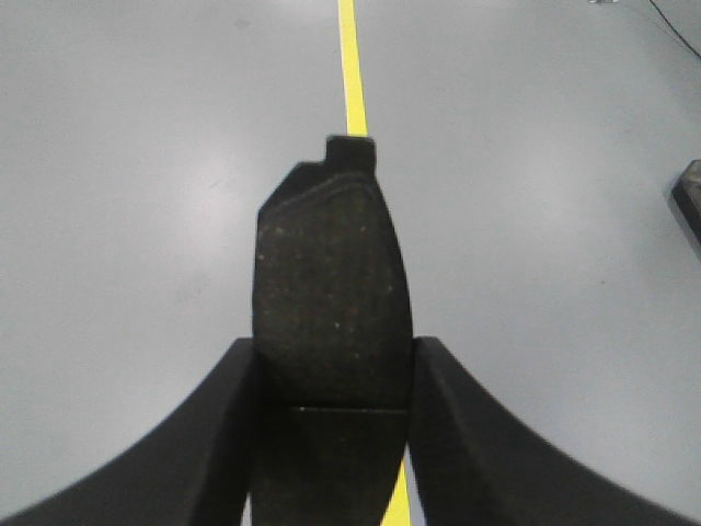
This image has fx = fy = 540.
(1) Estimate the camera's range to the spot at pixel column 315, row 422.
A: 12 cm B: 7 cm
Solution: A
(2) which one closer to camera, the spot at pixel column 512, row 419 or the spot at pixel column 685, row 243?
A: the spot at pixel column 685, row 243 B: the spot at pixel column 512, row 419
Solution: B
(3) Out of the spot at pixel column 64, row 159 and the spot at pixel column 541, row 52, which one is the farther away?
A: the spot at pixel column 64, row 159 B: the spot at pixel column 541, row 52
Solution: B
(4) Which is closer to the camera if you compare the spot at pixel column 107, row 237 and the spot at pixel column 455, row 479?
A: the spot at pixel column 455, row 479 B: the spot at pixel column 107, row 237
Solution: A
(5) From the spot at pixel column 541, row 52, how far is the spot at pixel column 64, row 159?
A: 92 cm B: 149 cm
Solution: B
(6) Kindly provide the distance between the spot at pixel column 685, row 243 and the spot at pixel column 455, row 479.
A: 153 cm B: 101 cm
Solution: A
